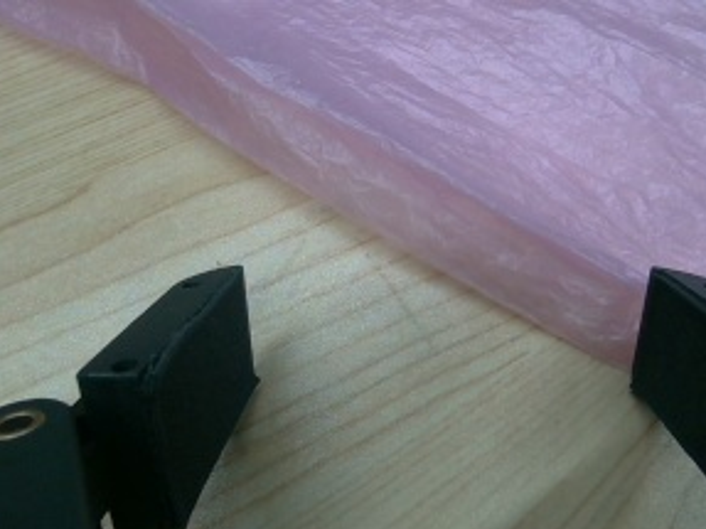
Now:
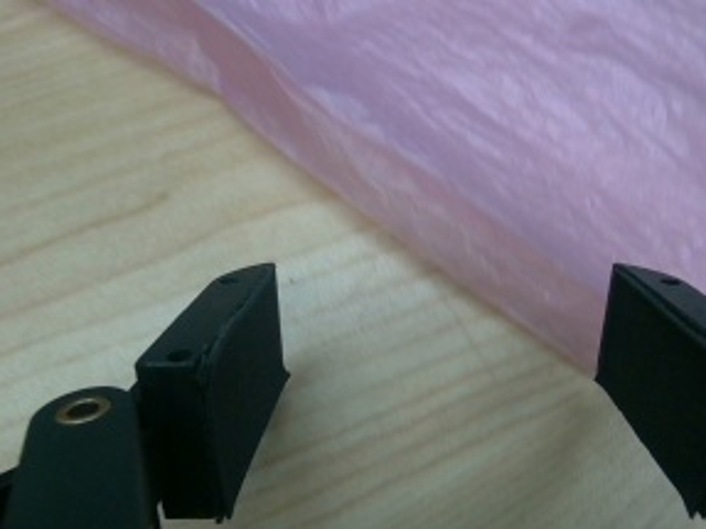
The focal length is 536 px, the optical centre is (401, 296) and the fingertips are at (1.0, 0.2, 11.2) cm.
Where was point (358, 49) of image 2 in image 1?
[288, 26]
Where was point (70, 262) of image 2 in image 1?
out of view
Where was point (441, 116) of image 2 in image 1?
[376, 89]
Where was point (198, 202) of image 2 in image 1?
[121, 192]
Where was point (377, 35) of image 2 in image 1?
[307, 11]
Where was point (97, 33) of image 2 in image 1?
[13, 30]
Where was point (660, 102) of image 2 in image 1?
[607, 51]
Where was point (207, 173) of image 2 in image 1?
[130, 161]
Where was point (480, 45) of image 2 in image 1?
[417, 13]
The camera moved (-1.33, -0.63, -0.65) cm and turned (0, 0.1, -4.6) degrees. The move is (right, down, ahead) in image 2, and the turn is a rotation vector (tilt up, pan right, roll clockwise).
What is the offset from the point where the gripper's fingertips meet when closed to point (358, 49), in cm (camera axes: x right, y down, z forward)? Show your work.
In image 1: (288, 26)
Lens distortion: small
Without the rotation = (288, 26) rotated by (0, -0.1, 4.6) degrees = (309, 18)
Parallax in x = 309 − 358 = -49 px
Pixels from centre = 309 − 401 = -92 px
Depth = (focal length × move right − pixels from centre × move ahead) / parallax = (536 × (-1.33) − (-92) × (-0.65)) / (-49) = (-712.88 − 59.8) / (-49) = -772.68 / (-49) = 15.8 cm
Right of the camera = (x − centre x) × depth / focal length = (358 − 401) × 15.8 / 536 = -1.3 cm
Down from the camera = (y − centre y) × depth / focal length = (49 − 296) × 15.8 / 536 = -7.3 cm
From the fingertips = (right, down, depth) − fingertips = (-1.3, -7.3, 15.8) − (1.0, 0.2, 11.2) = (-2.3, -7.5, 4.6) cm
If I closed now, would that point be between the fingertips? no
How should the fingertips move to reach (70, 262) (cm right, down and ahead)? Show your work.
In image 1: out of view, so can't triangulate
Depth by eye ≈ 11.9 cm
Right of the camera = (x − centre x) × depth / focal length = (70 − 401) × 11.9 / 536 = -7.3 cm
Down from the camera = (y − centre y) × depth / focal length = (262 − 296) × 11.9 / 536 = -0.8 cm
From the fingertips = (right, down, depth) − fingertips = (-7.3, -0.8, 11.9) − (1.0, 0.2, 11.2) = (-8.3, -1.0, 0.7) cm
If I closed now, would that point be between the fingertips? no
